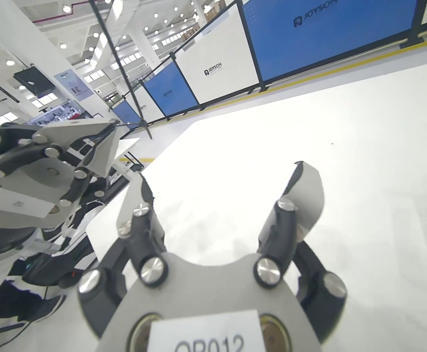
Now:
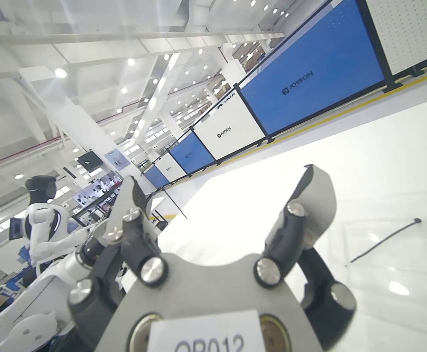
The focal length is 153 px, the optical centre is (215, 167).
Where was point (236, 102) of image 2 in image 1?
[232, 29]
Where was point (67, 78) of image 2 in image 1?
out of view
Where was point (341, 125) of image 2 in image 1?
[344, 81]
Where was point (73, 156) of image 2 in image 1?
[9, 72]
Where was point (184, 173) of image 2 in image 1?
[162, 115]
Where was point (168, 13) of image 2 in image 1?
out of view
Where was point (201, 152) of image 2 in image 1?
[183, 91]
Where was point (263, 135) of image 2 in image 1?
[257, 81]
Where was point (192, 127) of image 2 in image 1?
[173, 54]
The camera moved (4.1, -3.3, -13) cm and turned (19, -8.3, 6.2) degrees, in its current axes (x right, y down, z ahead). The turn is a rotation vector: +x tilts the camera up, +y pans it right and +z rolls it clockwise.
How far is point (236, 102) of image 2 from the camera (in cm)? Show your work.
Match in image 1: (232, 29)
Lens distortion: small
Corrected for the turn = (232, 29) rotated by (-19, 8.3, -6.2) degrees = (239, 99)
Disparity in x = 239 − 236 = 3 px, too small to triangulate
Depth by eye ≈ 249.2 cm
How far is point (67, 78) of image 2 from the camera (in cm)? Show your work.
Match in image 1: out of view, so can't triangulate
Depth by eye ≈ 330.8 cm
